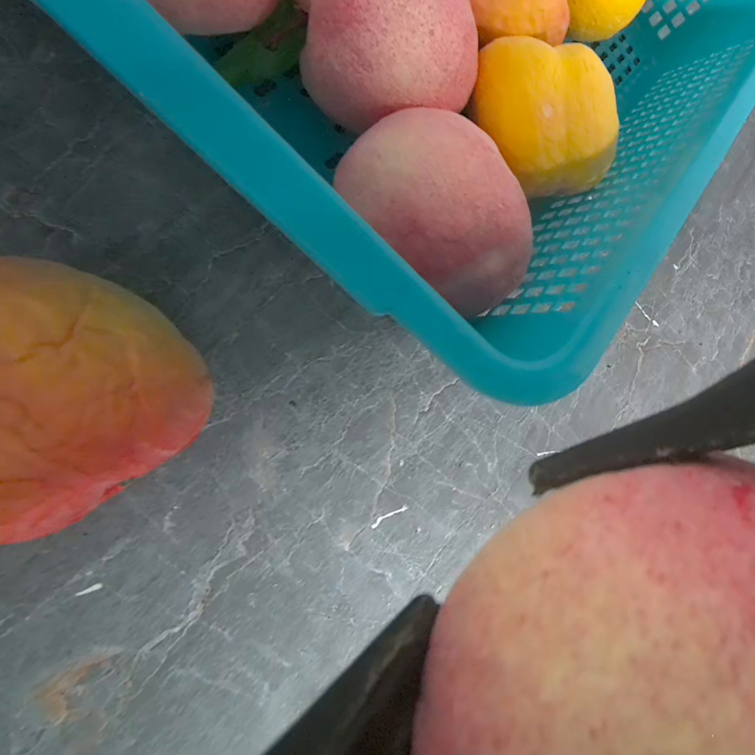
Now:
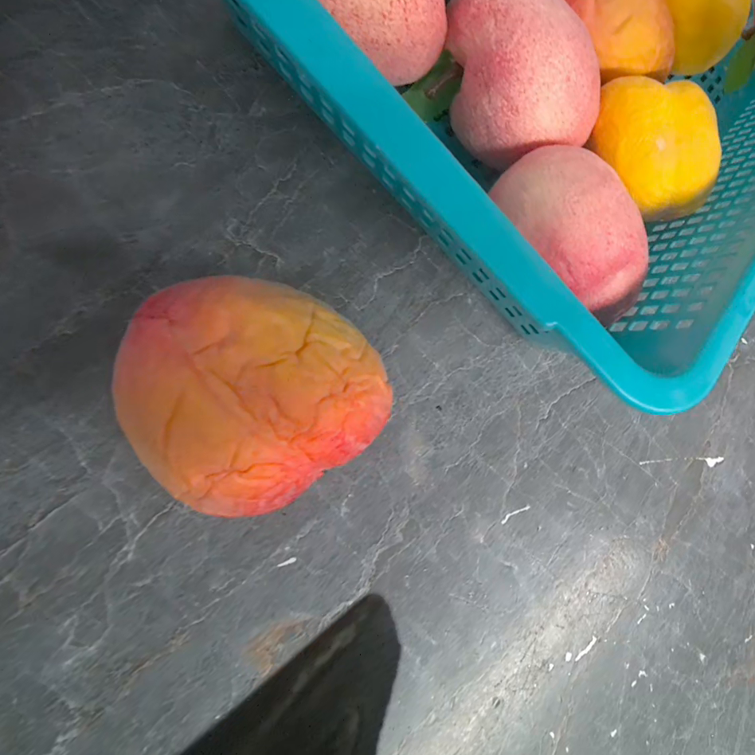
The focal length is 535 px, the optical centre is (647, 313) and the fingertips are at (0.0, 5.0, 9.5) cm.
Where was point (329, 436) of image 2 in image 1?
[108, 444]
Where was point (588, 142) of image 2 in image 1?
[466, 108]
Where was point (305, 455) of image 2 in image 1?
[73, 467]
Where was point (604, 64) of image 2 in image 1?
[483, 22]
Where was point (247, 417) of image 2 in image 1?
out of view
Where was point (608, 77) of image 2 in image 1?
[489, 36]
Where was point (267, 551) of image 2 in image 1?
[61, 578]
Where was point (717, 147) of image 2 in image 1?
[614, 118]
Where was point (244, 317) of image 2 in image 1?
out of view
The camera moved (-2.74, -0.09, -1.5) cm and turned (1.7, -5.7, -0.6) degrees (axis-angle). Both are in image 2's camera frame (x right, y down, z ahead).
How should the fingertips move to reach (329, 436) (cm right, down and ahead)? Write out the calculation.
In image 1: (108, 444)
Lens distortion: small
Without the rotation = (108, 444) rotated by (-1.7, 5.7, 0.6) degrees = (201, 444)
Parallax in x = 201 − 329 = -128 px
Pixels from centre = 201 − 647 = -446 px
Depth = (focal length × move right − pixels from centre × move ahead) / parallax = (535 × (-2.74) − (-446) × (-1.5)) / (-128) = (-1465.9 − 669) / (-128) = -2134.9 / (-128) = 16.7 cm
Right of the camera ≈ -9.9 cm
Down from the camera ≈ 3.6 cm
From the fingertips = (right, down, depth) − fingertips = (-9.9, 3.6, 16.7) − (0.0, 5.0, 9.5) = (-9.9, -1.4, 7.2) cm
If I closed now, would that point be between the fingertips? no
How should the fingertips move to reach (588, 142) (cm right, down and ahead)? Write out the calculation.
In image 1: (466, 108)
Lens distortion: small
Without the rotation = (466, 108) rotated by (-1.7, 5.7, 0.6) degrees = (527, 130)
Parallax in x = 527 − 588 = -61 px
Pixels from centre = 527 − 647 = -120 px
Depth = (focal length × move right − pixels from centre × move ahead) / parallax = (535 × (-2.74) − (-120) × (-1.5)) / (-61) = (-1465.9 − 180) / (-61) = -1645.9 / (-61) = 27.0 cm
Right of the camera ≈ -3.0 cm
Down from the camera ≈ -8.1 cm
From the fingertips = (right, down, depth) − fingertips = (-3.0, -8.1, 27.0) − (0.0, 5.0, 9.5) = (-3.0, -13.1, 17.5) cm
If I closed now, would that point be between the fingertips? no
